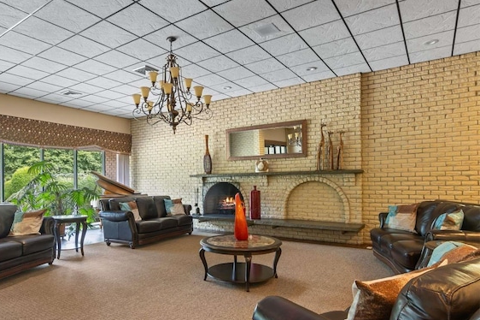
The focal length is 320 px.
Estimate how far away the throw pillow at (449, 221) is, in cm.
368.6
